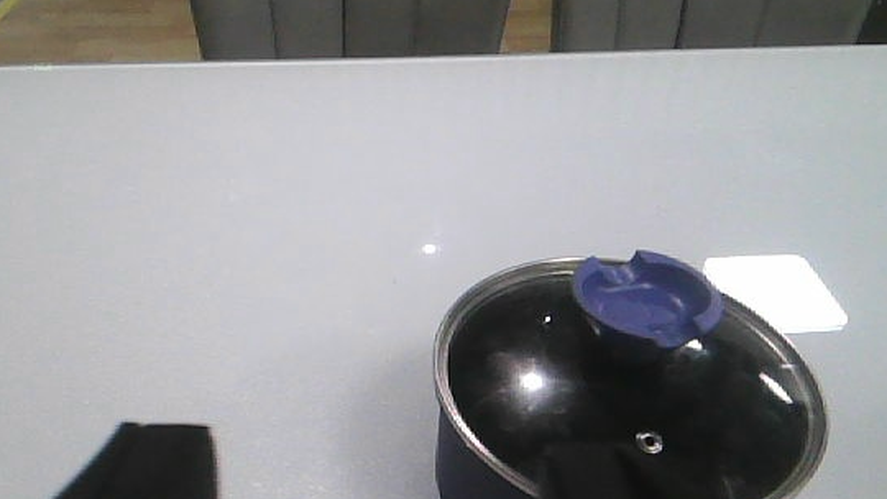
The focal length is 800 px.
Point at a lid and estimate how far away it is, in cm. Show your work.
Location: (726, 402)
Opposite edges: (436, 362), (823, 411)
Size in the image = sqrt((823 - 436)**2 + (411 - 362)**2) = 390 px
True size ~ 17.0 cm
Distance from the camera = focal length * true size / size in the image = 800 * 17.0 / 390 = 34.9 cm
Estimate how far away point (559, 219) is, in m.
0.625
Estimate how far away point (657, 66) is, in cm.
84.1
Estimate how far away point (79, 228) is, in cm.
60.9
